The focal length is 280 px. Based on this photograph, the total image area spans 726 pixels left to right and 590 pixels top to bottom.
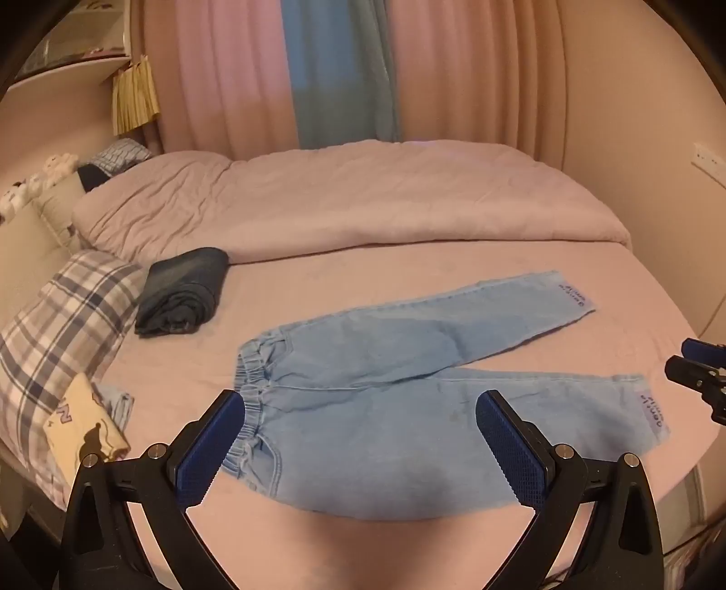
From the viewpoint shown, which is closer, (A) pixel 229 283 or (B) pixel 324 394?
(B) pixel 324 394

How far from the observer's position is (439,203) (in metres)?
0.61

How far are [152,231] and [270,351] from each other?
602mm

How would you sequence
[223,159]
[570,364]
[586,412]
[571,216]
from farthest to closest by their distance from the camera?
[223,159], [571,216], [570,364], [586,412]

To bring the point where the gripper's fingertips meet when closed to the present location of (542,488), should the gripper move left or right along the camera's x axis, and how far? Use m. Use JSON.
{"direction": "right", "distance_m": 0.050}

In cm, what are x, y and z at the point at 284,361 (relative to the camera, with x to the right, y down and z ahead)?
(-11.6, 7.4, 40.8)

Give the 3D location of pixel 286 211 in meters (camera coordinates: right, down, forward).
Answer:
(-0.190, -0.251, 0.658)

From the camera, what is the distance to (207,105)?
934 mm

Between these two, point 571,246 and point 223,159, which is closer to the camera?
point 571,246

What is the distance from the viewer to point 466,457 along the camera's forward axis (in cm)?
28.6

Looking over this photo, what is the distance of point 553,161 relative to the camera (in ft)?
3.66

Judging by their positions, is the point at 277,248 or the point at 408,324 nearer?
the point at 408,324

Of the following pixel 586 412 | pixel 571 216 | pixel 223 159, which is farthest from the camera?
pixel 223 159

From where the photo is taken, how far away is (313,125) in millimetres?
1081

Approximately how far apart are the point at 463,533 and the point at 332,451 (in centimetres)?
18.2

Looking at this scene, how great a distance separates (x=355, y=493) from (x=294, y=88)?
1.43 m

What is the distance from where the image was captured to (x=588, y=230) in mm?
562

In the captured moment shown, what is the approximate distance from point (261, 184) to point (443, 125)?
856 millimetres

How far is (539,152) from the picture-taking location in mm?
1108

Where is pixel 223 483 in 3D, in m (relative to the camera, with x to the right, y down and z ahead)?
(-0.176, 0.216, 0.276)

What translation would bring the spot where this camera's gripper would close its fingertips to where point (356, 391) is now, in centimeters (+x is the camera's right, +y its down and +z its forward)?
(-0.7, 7.0, 23.1)

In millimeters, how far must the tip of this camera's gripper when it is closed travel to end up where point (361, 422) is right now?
226

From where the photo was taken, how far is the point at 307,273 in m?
0.58

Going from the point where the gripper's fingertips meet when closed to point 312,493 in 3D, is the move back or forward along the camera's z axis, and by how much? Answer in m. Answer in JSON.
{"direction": "forward", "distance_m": 0.137}

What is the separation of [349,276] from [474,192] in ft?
1.36

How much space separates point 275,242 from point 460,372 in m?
0.47

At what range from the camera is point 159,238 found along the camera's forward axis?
2.085 ft
